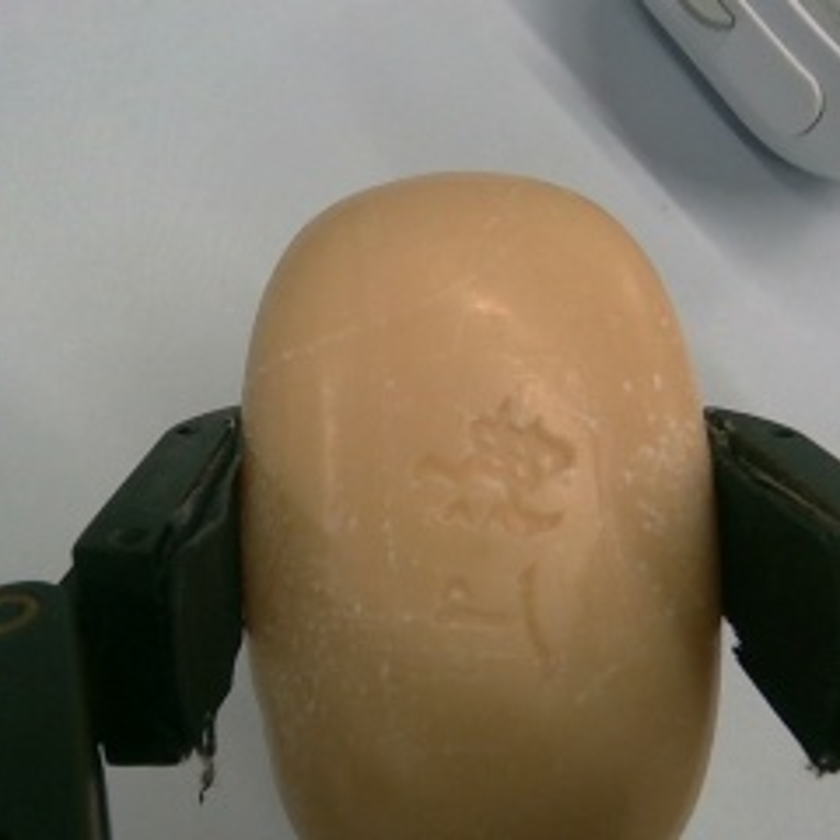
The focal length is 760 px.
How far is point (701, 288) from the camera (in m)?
0.212
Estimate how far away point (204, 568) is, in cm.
7.4
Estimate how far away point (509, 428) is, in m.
0.074
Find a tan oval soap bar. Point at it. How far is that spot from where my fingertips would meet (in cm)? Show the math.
Where the fingertips would meet: at (471, 463), depth ≈ 11.2 cm
Tan oval soap bar: at (481, 551), depth ≈ 7.3 cm
Forward = object depth - fingertip depth = 7.3 - 11.2 = -3.9 cm
Right of the fingertips ≈ -0.2 cm
Down from the fingertips ≈ 0.6 cm
Straight-line distance = √(forward² + right² + down²) = √((-3.9)² + (-0.2)² + 0.6²) = 4.0 cm
